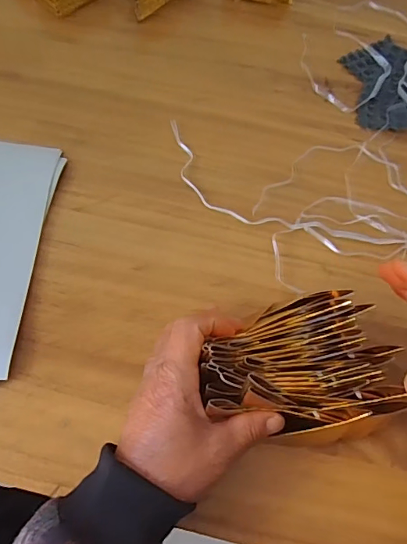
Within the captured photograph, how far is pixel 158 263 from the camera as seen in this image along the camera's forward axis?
0.39 metres

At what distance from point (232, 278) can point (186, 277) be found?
3.9 cm

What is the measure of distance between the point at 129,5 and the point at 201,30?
0.09 m

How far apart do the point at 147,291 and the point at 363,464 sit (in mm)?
205

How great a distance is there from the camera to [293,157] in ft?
1.44

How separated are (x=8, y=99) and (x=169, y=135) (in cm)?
16.6

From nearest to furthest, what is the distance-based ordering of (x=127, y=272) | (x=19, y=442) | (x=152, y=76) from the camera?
(x=19, y=442), (x=127, y=272), (x=152, y=76)

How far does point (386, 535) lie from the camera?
1.094 feet

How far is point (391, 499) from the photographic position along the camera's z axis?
0.34m

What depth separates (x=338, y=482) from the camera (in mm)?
337

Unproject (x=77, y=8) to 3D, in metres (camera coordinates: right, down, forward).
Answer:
(-0.143, -0.299, 0.492)

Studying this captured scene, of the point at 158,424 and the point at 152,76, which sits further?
the point at 152,76

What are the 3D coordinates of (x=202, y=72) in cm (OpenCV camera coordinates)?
(-0.1, -21.3, 47.3)

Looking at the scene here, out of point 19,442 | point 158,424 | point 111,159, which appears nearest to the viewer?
point 158,424

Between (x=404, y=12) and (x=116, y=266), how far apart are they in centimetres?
46.5

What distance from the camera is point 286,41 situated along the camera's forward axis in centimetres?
50.0

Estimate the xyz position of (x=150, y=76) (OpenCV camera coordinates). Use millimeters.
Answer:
(-55, -204, 461)

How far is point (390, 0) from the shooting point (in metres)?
0.55

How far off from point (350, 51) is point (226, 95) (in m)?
0.16

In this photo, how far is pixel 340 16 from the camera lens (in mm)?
523

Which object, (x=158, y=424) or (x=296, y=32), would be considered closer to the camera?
(x=158, y=424)

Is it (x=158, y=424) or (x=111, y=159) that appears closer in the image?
(x=158, y=424)

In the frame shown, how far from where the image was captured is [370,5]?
53.5cm
